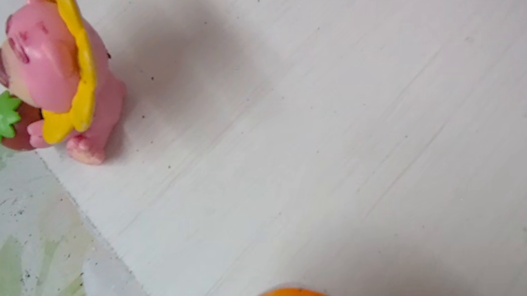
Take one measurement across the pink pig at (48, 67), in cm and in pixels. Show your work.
Physical size ≈ 5.8 cm
Edge pixels: (19, 9), (97, 163)
Apparent size = sqrt((97 - 19)^2 + (163 - 9)^2) = 173 px
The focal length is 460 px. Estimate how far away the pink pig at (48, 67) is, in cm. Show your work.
Distance from the camera = focal length * physical size / apparent size = 460 * 5.8 / 173 = 15.4 cm
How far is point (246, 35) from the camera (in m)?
0.206
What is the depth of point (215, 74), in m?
0.199
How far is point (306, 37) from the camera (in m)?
0.202
